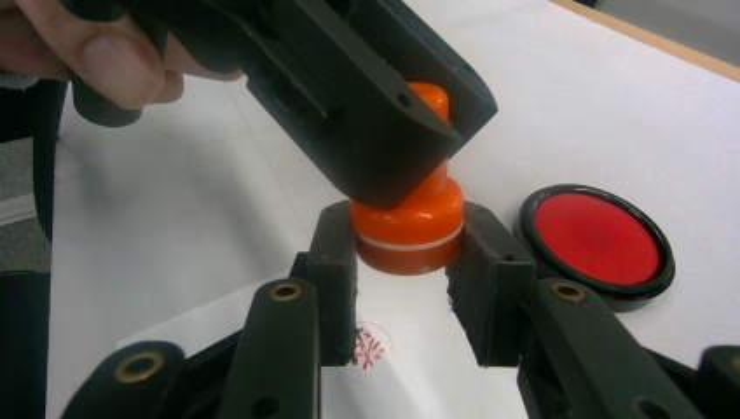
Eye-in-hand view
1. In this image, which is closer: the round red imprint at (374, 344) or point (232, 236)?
The round red imprint at (374, 344) is the nearer one.
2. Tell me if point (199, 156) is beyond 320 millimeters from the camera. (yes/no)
no
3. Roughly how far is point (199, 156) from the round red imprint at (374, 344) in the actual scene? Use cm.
roughly 15.0 centimeters
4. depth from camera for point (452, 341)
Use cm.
It's about 15.1 centimeters away.
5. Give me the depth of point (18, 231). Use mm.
Somewhere near 958 millimeters.
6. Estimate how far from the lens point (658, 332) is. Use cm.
15.8 centimeters.
